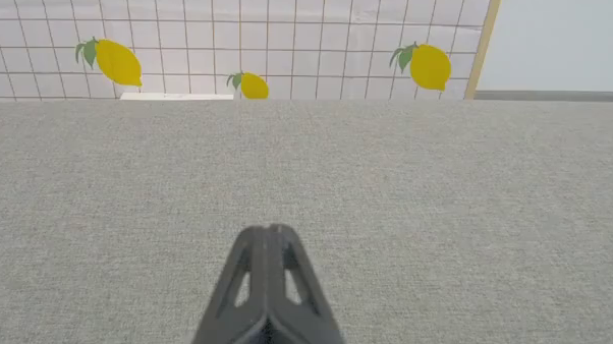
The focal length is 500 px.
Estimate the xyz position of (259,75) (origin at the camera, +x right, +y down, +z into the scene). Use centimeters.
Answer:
(-8.5, -17.0, 89.7)

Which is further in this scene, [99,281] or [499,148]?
[499,148]

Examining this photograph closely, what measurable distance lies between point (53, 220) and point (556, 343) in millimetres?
268

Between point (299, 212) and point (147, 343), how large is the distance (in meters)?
0.118

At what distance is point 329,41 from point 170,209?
2.117 ft

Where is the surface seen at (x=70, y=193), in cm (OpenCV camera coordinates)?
(-14.8, 1.3, 30.1)

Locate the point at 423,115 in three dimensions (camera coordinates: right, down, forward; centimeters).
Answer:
(9.2, -4.5, 42.1)

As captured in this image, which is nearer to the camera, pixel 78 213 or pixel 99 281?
pixel 99 281

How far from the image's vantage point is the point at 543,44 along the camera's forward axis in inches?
43.21

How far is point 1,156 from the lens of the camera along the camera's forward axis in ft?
1.110

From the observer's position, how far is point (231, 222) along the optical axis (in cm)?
28.4

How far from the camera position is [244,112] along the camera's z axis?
1.366 feet

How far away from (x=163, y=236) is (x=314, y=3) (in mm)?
654

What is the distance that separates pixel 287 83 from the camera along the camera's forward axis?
2.989ft

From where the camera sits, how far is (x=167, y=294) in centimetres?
23.7

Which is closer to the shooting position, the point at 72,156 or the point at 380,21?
the point at 72,156

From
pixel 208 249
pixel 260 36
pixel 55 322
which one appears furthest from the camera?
pixel 260 36

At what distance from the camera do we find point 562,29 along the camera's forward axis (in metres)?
1.082

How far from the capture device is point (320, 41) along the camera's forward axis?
2.873 feet

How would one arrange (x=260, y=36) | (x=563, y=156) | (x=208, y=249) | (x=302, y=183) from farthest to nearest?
(x=260, y=36) > (x=563, y=156) > (x=302, y=183) > (x=208, y=249)

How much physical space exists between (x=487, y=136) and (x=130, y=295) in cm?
28.2

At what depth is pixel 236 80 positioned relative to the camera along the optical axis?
0.899 meters

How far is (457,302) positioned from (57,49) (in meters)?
0.820
